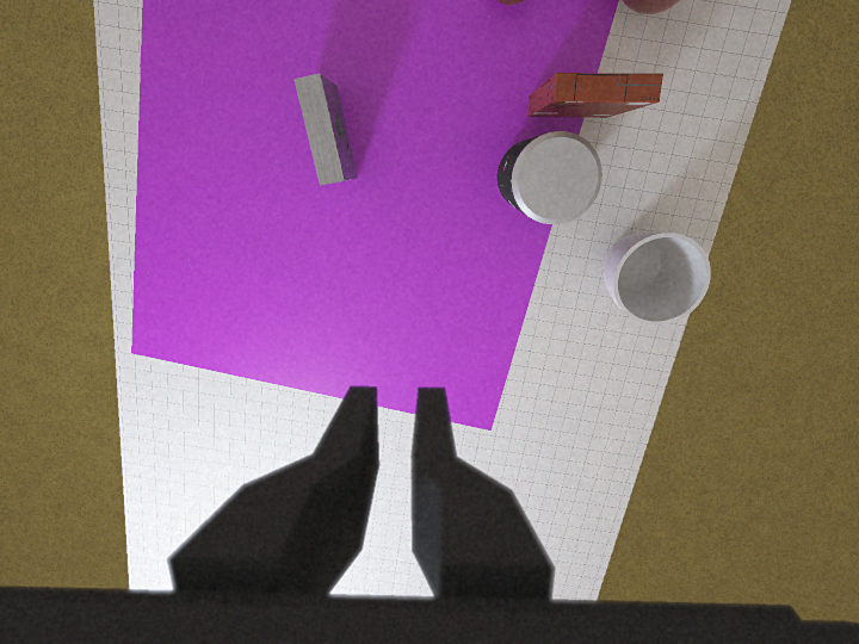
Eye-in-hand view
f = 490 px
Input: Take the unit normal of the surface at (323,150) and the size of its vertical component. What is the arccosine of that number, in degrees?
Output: 0
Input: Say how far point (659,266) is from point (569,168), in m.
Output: 0.198
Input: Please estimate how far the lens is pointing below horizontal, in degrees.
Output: 72
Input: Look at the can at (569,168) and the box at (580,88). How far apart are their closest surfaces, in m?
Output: 0.019
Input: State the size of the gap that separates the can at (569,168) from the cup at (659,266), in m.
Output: 0.064
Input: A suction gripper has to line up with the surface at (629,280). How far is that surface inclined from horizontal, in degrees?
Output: 0
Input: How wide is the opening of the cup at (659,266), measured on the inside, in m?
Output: 0.076
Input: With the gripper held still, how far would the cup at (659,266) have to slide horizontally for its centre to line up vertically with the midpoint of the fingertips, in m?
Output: 0.203
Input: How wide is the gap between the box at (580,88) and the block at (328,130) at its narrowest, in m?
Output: 0.169
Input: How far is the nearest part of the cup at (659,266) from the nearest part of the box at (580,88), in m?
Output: 0.103
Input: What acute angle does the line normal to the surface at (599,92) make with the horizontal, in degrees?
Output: 90
